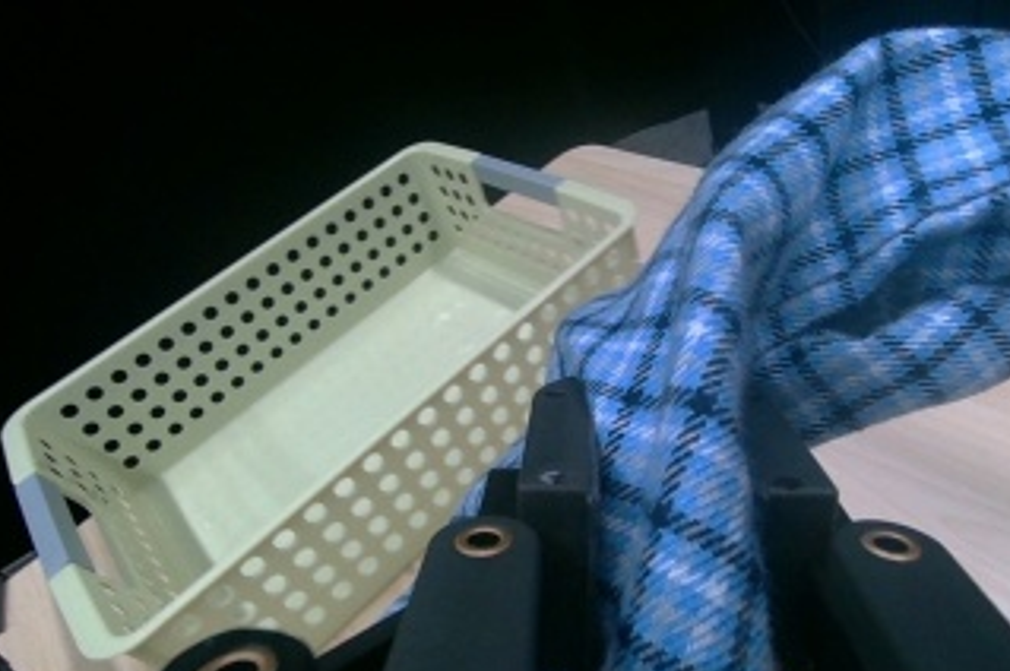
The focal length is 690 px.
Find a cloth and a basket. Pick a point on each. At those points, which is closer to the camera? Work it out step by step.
Cloth: at (922, 229), depth ≈ 9.2 cm
Basket: at (273, 438), depth ≈ 42.6 cm
Depths: 9.2 < 42.6
Closer: cloth
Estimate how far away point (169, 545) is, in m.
0.37
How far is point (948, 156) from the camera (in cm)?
9.2
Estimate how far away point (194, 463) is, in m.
0.43
